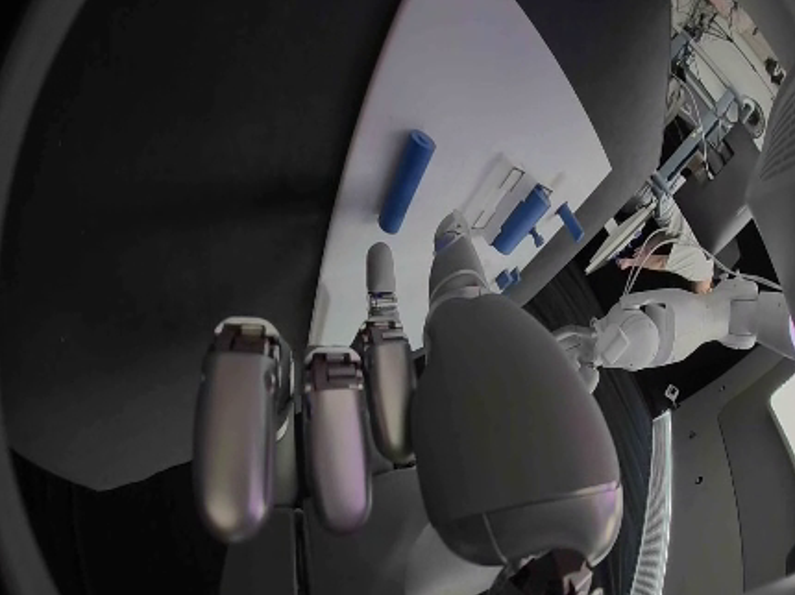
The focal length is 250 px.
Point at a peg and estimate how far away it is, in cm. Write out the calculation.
Position in the image: (405, 180)
Edge pixels: (383, 228), (425, 136)
Size in pixels = √((425 − 383)² + (228 − 136)²) = 101 px
Actual size ≈ 4.9 cm
Depth = focal length × actual size / size in pixels = 250 × 4.9 / 101 = 12.1 cm
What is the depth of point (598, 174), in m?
0.289
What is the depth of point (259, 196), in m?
0.098
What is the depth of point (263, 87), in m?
0.065
